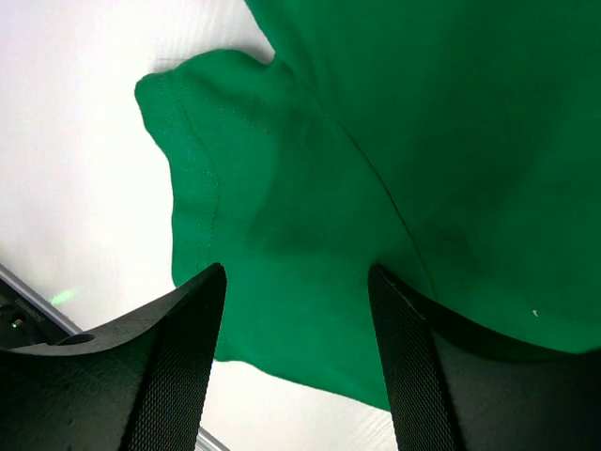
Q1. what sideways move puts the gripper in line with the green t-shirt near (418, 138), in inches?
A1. Right 1.5 inches

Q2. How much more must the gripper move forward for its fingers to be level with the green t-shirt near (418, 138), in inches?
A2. About 0.5 inches

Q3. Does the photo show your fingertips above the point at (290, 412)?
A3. Yes

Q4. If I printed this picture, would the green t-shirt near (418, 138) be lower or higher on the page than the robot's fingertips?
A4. Higher

